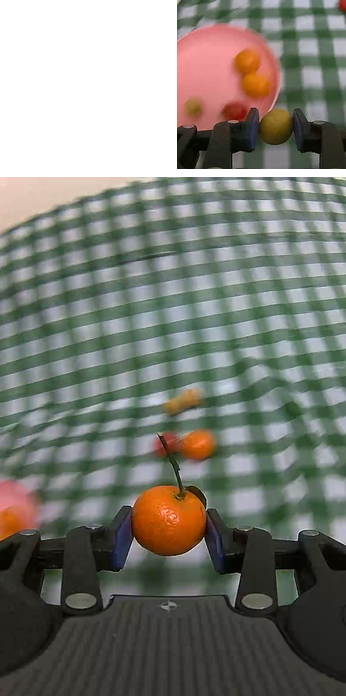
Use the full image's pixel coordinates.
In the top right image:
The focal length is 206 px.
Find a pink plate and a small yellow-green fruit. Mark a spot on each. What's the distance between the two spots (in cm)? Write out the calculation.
Pink plate: pixel (193, 69), depth ≈ 30.9 cm
Small yellow-green fruit: pixel (276, 130), depth ≈ 12.3 cm
Offset in the image plane ≈ 13.5 cm
Depth offset = 30.9 - 12.3 = 18.6 cm
Distance = √(offset in the image plane² + depth offset²) = √(13.5² + 18.6²) = 23.0 cm
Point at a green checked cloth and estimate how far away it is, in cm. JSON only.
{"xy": [338, 49], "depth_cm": 33.5}
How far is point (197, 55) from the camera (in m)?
0.320
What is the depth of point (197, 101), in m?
0.268
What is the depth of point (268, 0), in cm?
39.4
